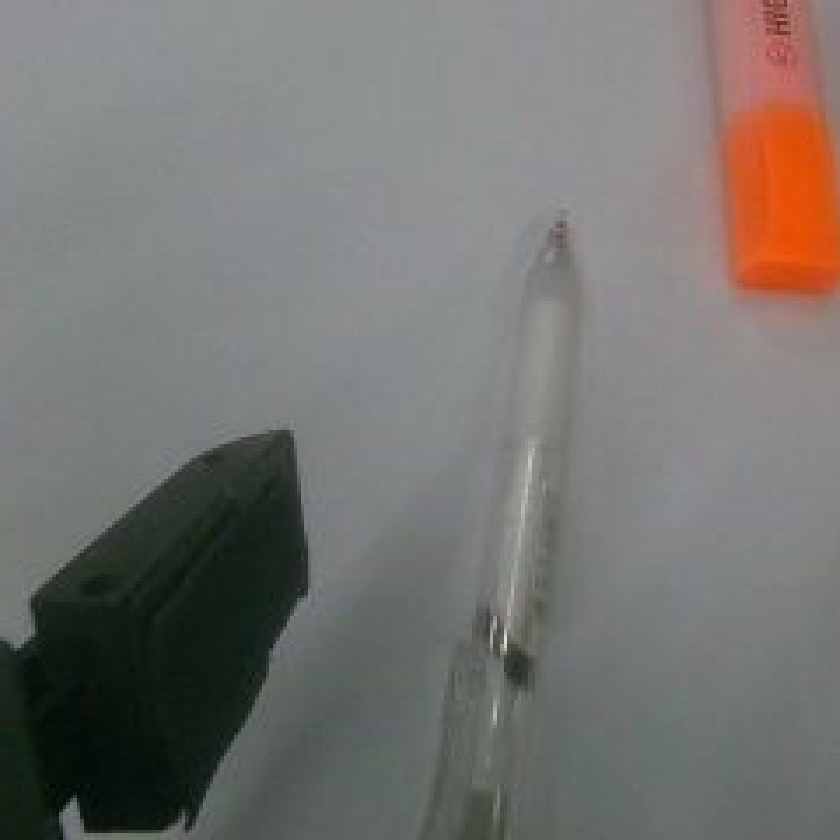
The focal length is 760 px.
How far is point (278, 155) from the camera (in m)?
0.165
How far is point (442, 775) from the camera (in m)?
0.128
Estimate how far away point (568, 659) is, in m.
0.137
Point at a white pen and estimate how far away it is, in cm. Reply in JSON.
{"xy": [481, 715], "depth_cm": 13.2}
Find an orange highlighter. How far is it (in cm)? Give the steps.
Pixel: (789, 253)
Endpoints: (722, 150), (826, 141)
Size in pixels = √((826 − 722)² + (150 − 141)²) = 104 px
Actual size ≈ 2.3 cm
Distance = focal length × actual size ÷ size in pixels = 760 × 2.3 ÷ 104 = 16.8 cm
